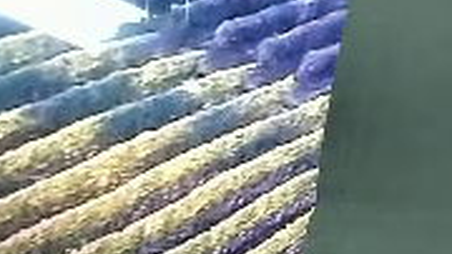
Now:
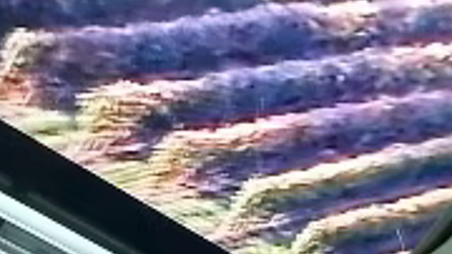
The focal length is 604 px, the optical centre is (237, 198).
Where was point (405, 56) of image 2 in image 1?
[167, 175]
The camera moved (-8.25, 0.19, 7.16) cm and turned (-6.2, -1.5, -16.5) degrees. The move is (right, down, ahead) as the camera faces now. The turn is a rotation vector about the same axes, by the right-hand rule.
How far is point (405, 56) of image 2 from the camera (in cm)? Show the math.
In image 1: (167, 175)
Lens distortion: small
With the camera's turn undone = (167, 175) rotated by (6.2, 1.5, 16.5) degrees = (201, 93)
Disparity in x = 201 - 405 = -204 px
Pixels from centre = 201 - 237 = -36 px
Depth = (focal length · move right - pixels from centre · move ahead) / disparity = (604 · (-8.25) - (-36) · 7.16) / (-204) = (-4983 - (-257.76)) / (-204) = -4725.24 / (-204) = 23.2 cm
